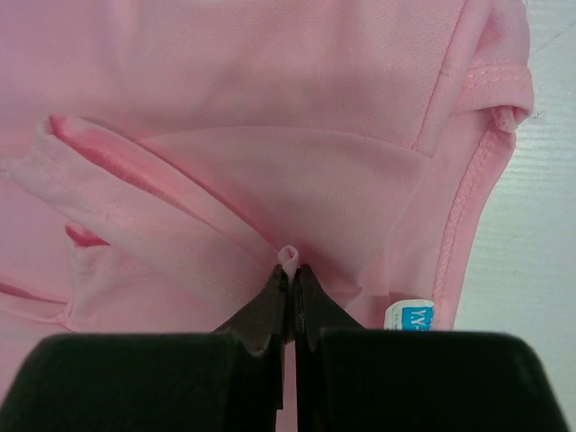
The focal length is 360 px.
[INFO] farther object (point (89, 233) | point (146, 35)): point (89, 233)
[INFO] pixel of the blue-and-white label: (409, 317)
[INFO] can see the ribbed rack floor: 0
